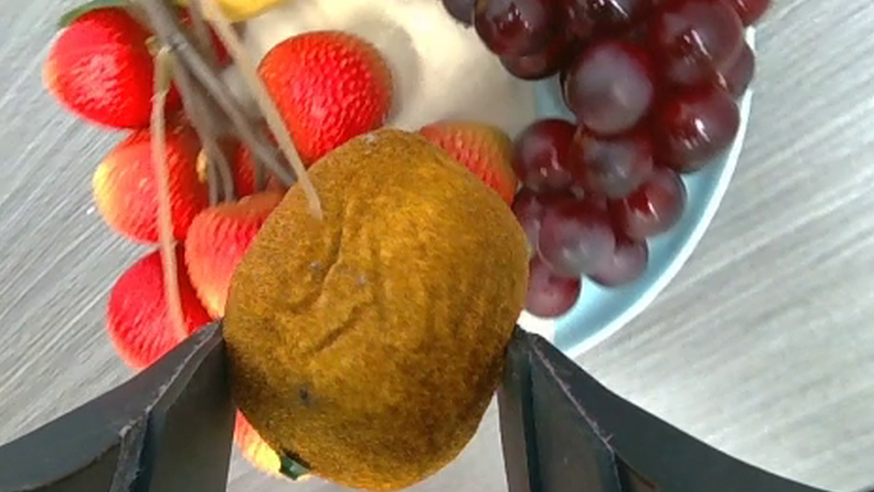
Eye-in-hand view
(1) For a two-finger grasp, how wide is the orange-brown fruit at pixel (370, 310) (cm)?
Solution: 5.1 centimetres wide.
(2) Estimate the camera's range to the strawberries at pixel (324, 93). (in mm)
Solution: Estimated at 202 millimetres.
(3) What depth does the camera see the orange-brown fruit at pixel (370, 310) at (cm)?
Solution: I'd say 12.4 centimetres.
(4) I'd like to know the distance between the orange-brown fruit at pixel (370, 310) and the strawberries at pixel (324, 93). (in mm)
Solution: ~96 millimetres
